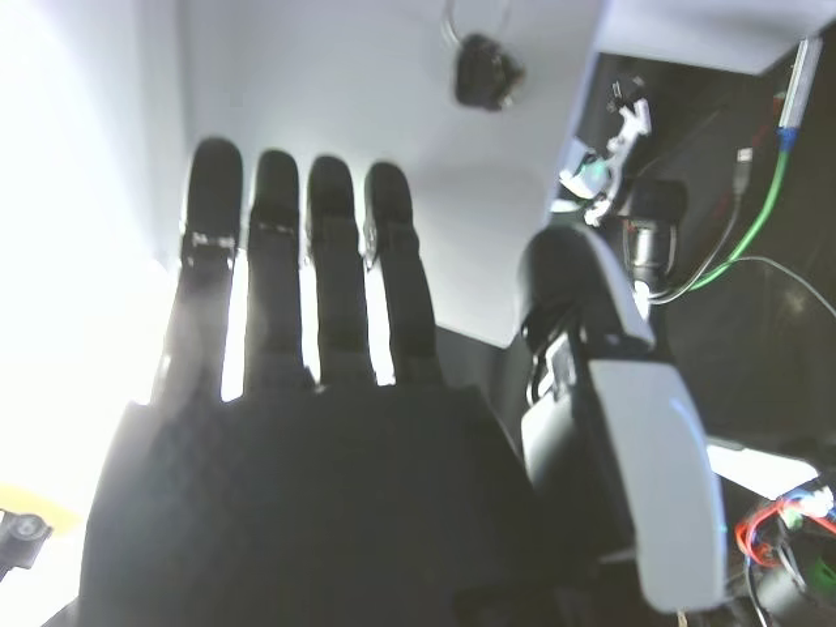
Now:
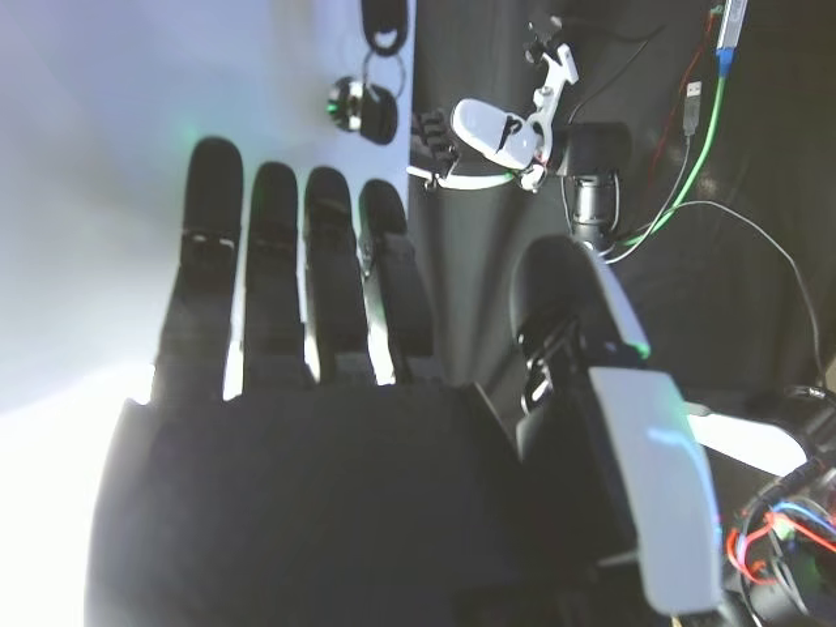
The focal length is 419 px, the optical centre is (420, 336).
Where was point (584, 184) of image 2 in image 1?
[642, 232]
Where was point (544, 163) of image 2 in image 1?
[608, 201]
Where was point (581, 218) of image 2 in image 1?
[638, 262]
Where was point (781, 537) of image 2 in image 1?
[788, 525]
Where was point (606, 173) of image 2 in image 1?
[663, 222]
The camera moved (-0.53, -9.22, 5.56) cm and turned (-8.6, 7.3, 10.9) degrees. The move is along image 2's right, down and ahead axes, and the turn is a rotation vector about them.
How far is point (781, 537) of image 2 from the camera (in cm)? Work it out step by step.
Match in image 1: (788, 525)
Lens distortion: too large to triangulate
Depth ≈ 25.9 cm
